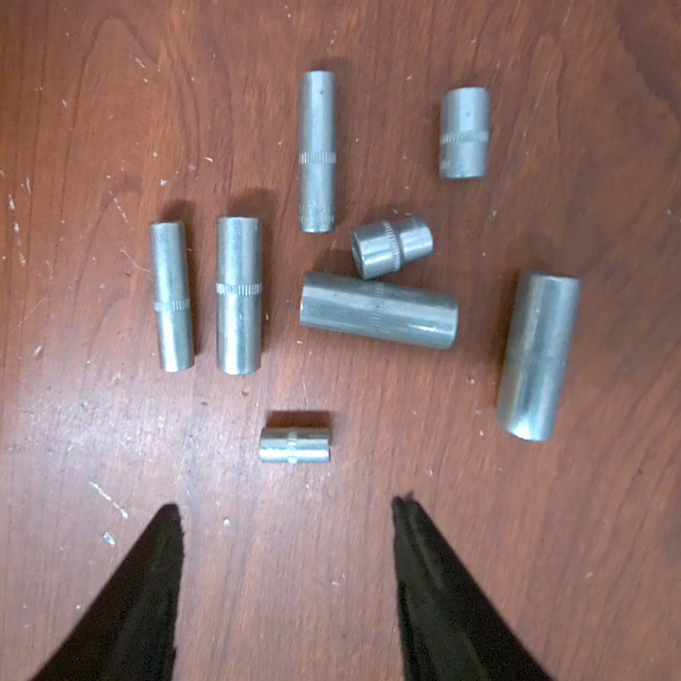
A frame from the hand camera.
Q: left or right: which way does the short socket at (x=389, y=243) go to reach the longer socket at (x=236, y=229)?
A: Left
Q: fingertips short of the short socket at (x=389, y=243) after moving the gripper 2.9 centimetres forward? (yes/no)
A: Yes
